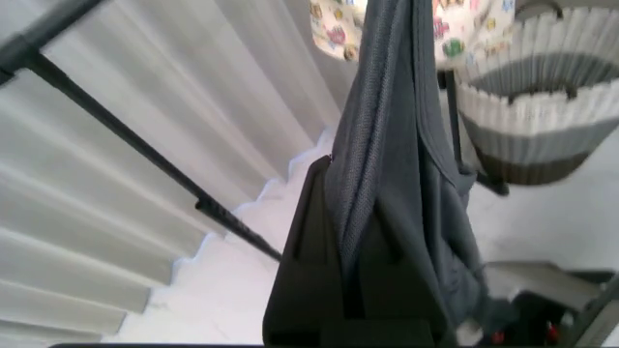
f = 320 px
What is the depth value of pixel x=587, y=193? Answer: Estimated at 1.01m.
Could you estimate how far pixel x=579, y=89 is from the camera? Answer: Around 0.76m.
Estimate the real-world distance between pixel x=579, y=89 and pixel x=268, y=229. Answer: They're about 1.23m apart.
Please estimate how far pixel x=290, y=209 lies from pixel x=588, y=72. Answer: roughly 1.22m
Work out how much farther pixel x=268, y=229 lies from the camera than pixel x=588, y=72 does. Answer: Looks like 0.52m.
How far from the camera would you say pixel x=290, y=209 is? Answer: Estimated at 1.52m.
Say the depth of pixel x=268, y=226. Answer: 1.52m from the camera.
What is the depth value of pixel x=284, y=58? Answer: Around 1.31m.
